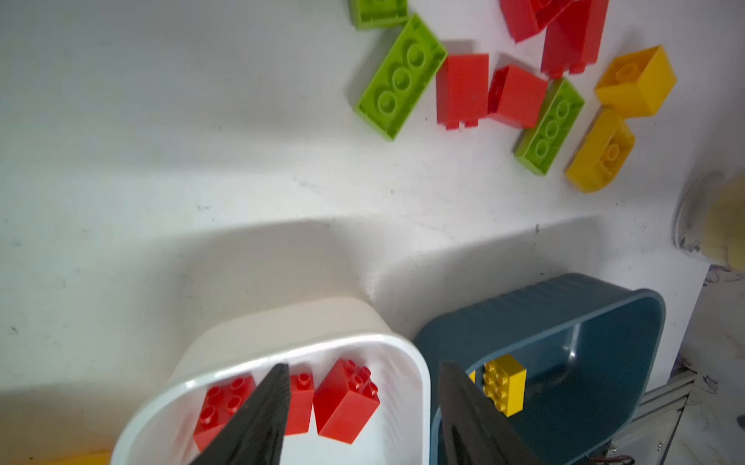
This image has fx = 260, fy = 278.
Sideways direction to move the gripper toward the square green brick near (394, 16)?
right
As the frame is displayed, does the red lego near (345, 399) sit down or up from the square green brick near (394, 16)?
down
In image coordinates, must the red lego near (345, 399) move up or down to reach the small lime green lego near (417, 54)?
up
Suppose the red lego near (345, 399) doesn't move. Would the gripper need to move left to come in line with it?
Yes.
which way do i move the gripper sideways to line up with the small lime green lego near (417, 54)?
right
